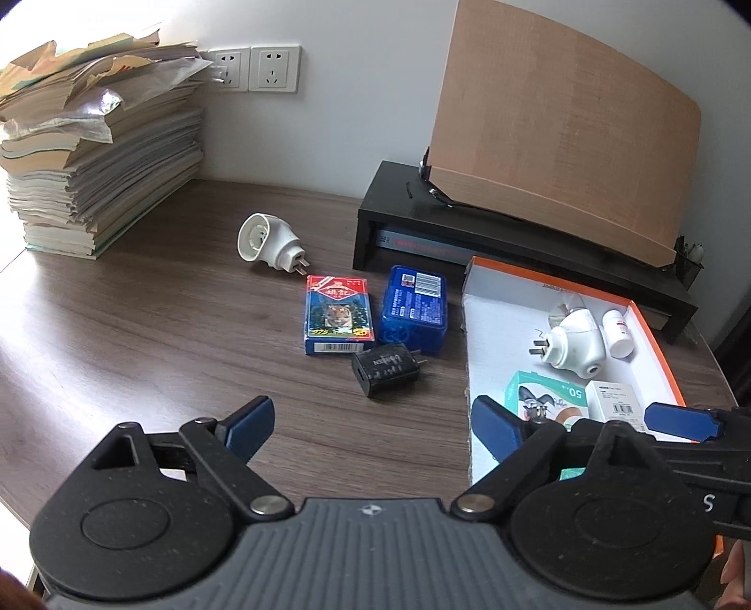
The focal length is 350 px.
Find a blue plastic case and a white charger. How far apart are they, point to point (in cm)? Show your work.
Blue plastic case: at (416, 303), depth ≈ 31.6 cm
White charger: at (267, 238), depth ≈ 34.2 cm
Gap across the image ≈ 16.3 cm
Depth gap = 34.2 − 31.6 = 2.6 cm
Distance = √(gap across the image² + depth gap²) = √(16.3² + 2.6²) = 16.5 cm
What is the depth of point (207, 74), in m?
0.428
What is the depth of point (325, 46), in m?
0.404
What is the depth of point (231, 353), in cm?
28.5
